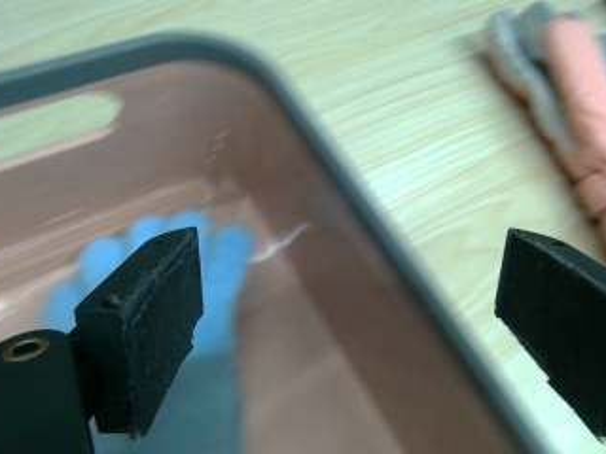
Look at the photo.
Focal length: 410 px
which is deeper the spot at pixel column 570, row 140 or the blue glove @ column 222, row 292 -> Given the spot at pixel column 570, row 140 and the blue glove @ column 222, row 292, the farther one from the lens is the spot at pixel column 570, row 140.
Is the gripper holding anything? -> No, its fingers are open with nothing between them being gripped.
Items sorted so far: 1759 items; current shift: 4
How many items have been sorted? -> 1759 items have been sorted so far.
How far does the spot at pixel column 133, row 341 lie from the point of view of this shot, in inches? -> The spot at pixel column 133, row 341 sits 3 inches from the camera.
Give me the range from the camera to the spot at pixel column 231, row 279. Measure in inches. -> From the lens, the spot at pixel column 231, row 279 is about 7 inches away.
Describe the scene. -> A brownish plastic bin with a grey rim sits on a light wooden surface, with a blue glove lying inside it. Part of a grey and orange-pink item is visible on the surface at the upper right. Two black gripper fingers are in the foreground.
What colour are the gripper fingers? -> Black
